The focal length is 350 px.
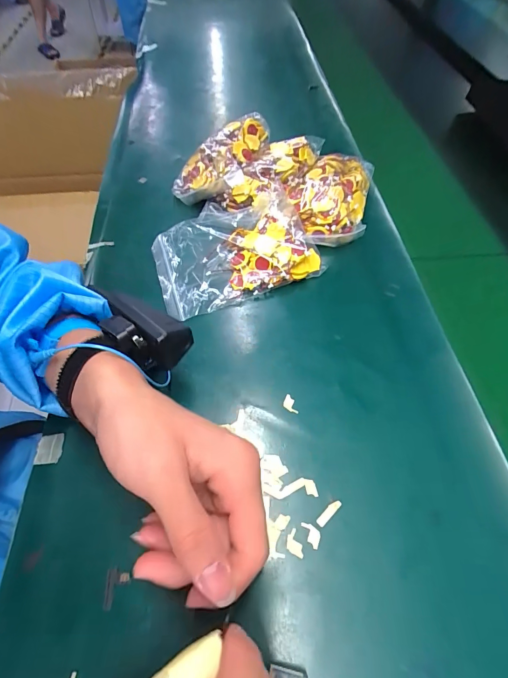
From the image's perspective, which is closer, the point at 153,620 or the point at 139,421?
the point at 139,421

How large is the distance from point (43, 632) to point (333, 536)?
7.64 inches

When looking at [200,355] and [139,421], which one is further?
[200,355]

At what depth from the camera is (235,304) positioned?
1.195 ft

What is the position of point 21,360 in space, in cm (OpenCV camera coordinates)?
(-15.9, 1.5, 23.8)

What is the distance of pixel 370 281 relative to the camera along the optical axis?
0.374m

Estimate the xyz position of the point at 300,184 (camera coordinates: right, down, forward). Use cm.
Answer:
(5.5, -18.3, 42.2)

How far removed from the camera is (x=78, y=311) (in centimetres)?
27.7

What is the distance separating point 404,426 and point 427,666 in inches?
5.67

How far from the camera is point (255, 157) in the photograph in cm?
44.0

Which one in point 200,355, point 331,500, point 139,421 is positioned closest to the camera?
point 139,421

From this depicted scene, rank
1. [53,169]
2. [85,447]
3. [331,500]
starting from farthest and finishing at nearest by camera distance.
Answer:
[53,169], [85,447], [331,500]

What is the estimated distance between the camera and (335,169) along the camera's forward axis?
16.96 inches

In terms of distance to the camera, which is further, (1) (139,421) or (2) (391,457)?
(2) (391,457)

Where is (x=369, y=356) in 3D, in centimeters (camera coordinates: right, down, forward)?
(10.6, 1.6, 32.6)

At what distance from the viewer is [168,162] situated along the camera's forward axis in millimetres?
538

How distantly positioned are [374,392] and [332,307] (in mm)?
98

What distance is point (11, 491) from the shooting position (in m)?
0.376

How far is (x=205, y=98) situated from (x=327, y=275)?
19.38 inches

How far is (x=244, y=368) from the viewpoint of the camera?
0.320 m

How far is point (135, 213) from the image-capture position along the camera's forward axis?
0.456 m

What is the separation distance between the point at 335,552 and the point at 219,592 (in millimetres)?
112

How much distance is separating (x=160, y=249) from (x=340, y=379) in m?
0.239
